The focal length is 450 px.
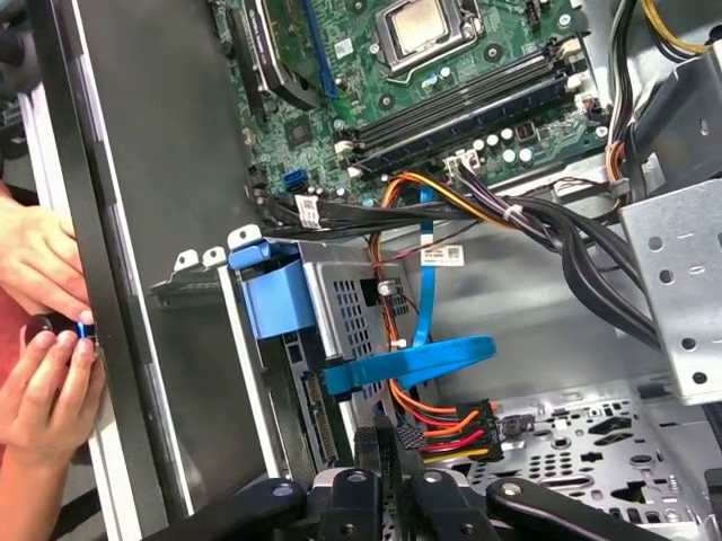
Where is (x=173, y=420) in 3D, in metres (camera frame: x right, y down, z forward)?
(-0.084, 0.065, 0.201)

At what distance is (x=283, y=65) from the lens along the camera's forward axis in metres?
0.278

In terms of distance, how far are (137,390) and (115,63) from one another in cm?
17.5

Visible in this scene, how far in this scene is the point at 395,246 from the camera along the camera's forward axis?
0.283 m

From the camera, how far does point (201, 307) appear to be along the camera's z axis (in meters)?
0.271

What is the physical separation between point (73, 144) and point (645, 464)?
0.292 meters

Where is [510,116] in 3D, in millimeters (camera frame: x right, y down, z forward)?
(94, -99, 275)

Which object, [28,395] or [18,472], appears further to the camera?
[18,472]

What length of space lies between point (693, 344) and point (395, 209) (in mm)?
157

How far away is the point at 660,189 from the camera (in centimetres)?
20.5

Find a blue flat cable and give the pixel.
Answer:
[417,361]

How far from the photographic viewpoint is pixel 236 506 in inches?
3.84

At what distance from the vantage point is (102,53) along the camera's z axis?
231 millimetres

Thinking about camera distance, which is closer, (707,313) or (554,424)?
(707,313)

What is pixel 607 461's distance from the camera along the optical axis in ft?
0.651

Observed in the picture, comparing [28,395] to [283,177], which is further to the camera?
[28,395]

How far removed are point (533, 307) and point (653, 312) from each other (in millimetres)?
170

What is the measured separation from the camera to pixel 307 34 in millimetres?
318
